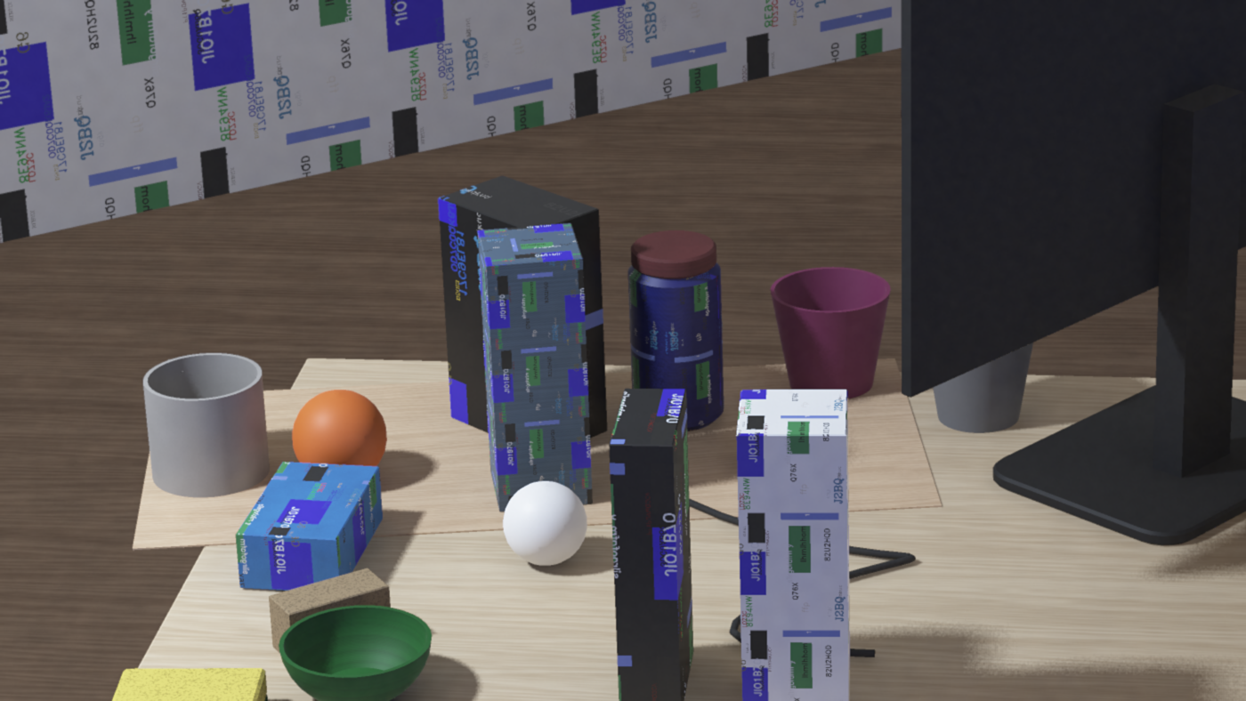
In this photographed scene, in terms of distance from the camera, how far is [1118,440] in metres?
2.46

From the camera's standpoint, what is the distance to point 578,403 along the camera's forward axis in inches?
93.58

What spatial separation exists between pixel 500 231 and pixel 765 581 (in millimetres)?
427

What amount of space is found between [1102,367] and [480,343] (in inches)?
85.25

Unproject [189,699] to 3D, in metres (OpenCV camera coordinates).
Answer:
(-0.268, 0.216, 2.120)

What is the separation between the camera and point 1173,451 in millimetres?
2394

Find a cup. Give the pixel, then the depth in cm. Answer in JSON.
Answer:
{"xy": [830, 326], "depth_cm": 252.2}

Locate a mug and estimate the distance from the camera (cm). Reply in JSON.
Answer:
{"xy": [206, 424], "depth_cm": 241.8}

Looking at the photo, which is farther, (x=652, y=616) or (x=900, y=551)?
(x=900, y=551)

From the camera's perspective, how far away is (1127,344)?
4.60 metres

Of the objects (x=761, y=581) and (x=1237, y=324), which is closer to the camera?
(x=761, y=581)

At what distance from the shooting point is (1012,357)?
97.30 inches

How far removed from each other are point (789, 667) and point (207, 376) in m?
0.60

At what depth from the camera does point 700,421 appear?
251.0 centimetres

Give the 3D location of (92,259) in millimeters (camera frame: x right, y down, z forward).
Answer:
(-775, -133, 5018)

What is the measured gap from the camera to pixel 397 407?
257.3 centimetres

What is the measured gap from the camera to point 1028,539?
92.06 inches

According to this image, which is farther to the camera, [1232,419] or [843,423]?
[1232,419]

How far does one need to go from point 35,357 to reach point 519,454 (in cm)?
241.6
